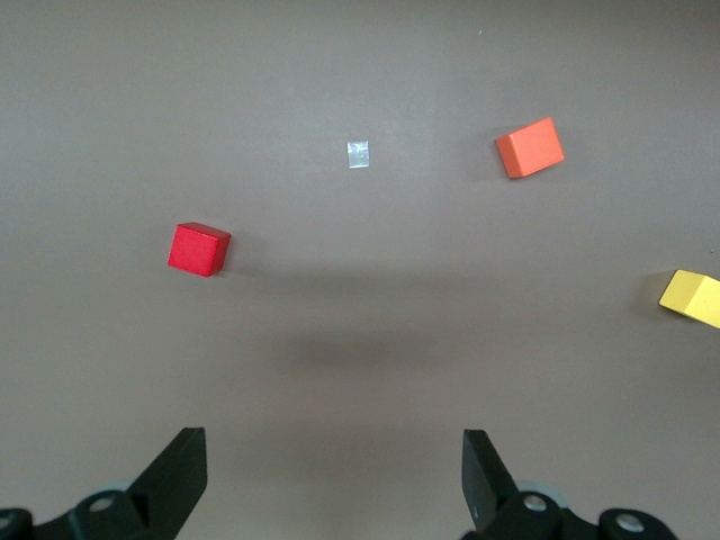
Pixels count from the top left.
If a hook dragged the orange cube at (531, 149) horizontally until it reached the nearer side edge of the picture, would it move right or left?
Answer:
right
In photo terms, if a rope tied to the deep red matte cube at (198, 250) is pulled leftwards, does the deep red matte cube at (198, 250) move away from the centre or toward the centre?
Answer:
away from the centre
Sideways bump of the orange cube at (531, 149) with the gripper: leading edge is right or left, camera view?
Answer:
right
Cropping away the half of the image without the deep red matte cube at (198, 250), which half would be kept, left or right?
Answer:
left
